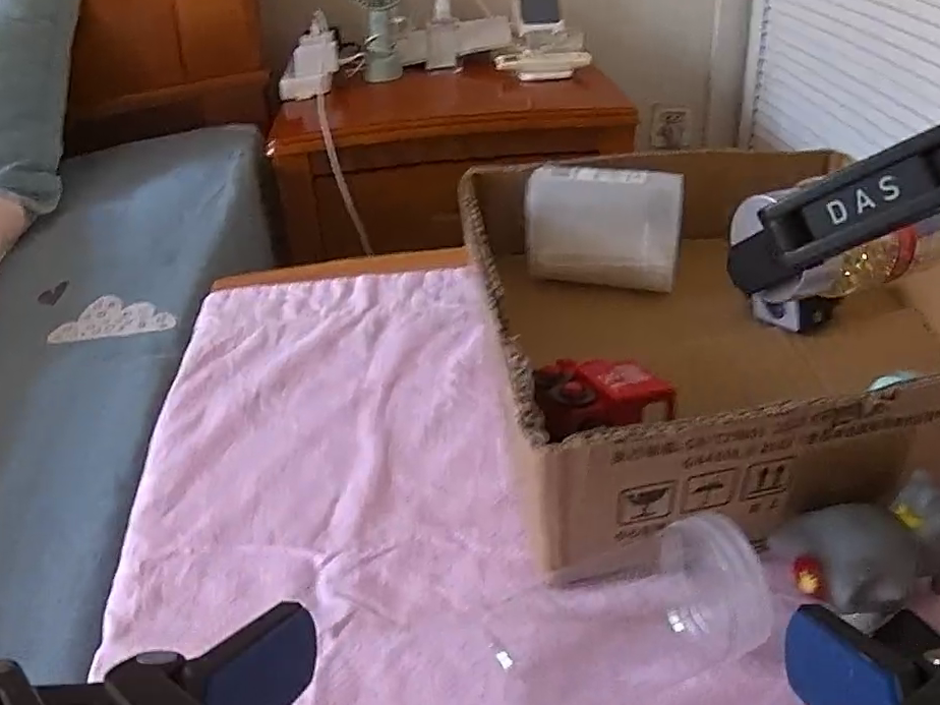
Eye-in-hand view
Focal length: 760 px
1. If this photo were placed immediately to the right of another photo, would the grey toy animal be closer to the join than to this photo's outer edge?
A) no B) yes
A) no
2. Suppose a half-photo thumbnail must include the grey toy animal. Which half, right or left, should it show?
A) left B) right
B) right
